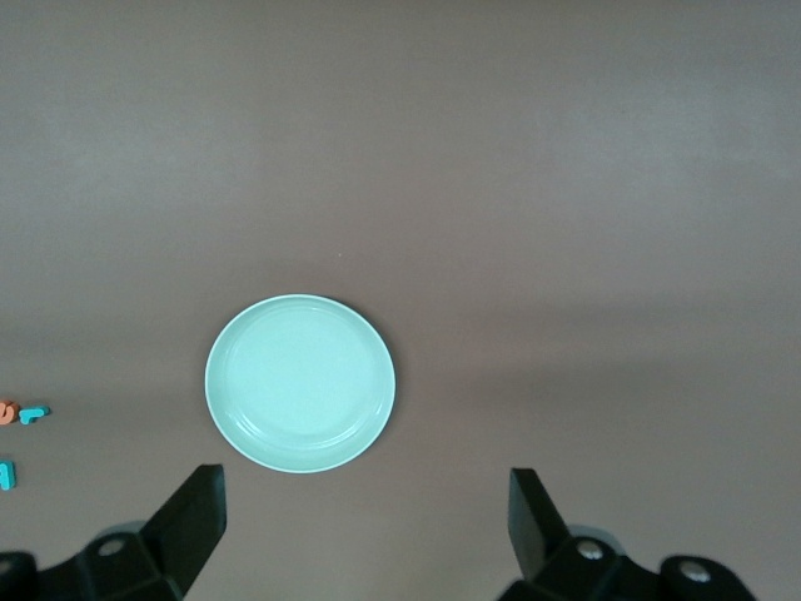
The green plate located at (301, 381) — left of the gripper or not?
yep
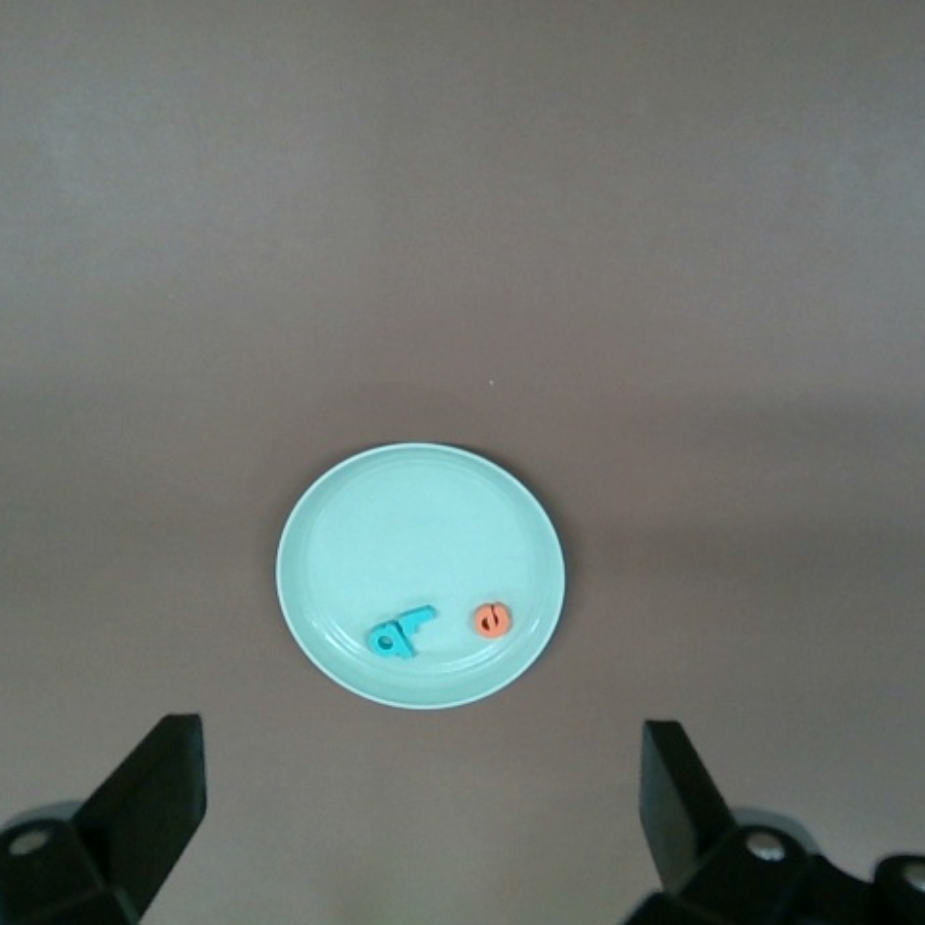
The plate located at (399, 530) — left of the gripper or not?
yep
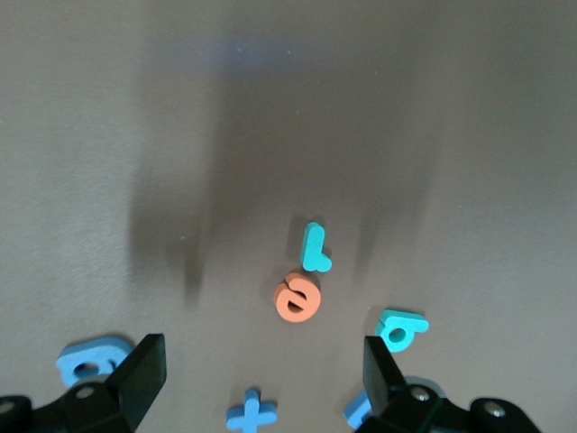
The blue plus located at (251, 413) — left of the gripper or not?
yep
